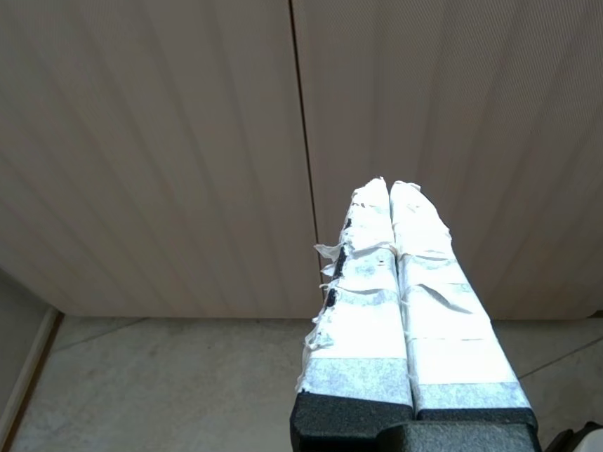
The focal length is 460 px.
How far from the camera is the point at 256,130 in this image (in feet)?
1.295

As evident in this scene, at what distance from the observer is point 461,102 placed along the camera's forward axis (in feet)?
1.148

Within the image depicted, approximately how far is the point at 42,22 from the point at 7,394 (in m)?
0.606

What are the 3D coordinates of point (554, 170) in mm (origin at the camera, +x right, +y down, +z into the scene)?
(238, -52, 405)

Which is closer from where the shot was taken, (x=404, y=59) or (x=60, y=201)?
(x=404, y=59)

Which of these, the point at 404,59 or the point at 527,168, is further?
the point at 527,168

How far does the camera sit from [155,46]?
33.4cm

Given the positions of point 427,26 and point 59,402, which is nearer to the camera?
point 427,26

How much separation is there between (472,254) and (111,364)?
595mm

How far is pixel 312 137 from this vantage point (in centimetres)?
39.7

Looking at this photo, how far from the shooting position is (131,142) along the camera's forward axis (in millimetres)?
422

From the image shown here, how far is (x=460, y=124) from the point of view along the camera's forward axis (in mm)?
370

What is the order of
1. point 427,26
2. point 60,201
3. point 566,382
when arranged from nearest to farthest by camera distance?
1. point 427,26
2. point 60,201
3. point 566,382

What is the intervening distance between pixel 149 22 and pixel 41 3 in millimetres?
67

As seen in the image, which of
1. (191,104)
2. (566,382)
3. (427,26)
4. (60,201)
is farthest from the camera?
(566,382)

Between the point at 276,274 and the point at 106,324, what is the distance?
1.202 ft

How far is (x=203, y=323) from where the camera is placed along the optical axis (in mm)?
796

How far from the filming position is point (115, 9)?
12.28 inches

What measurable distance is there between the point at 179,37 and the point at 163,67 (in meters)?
0.032

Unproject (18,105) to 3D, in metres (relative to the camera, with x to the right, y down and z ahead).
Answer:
(-0.229, -0.098, 0.395)

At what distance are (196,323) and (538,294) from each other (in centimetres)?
55.0

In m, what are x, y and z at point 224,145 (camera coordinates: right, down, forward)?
(-0.068, -0.072, 0.415)

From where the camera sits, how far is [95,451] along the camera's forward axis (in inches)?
27.75
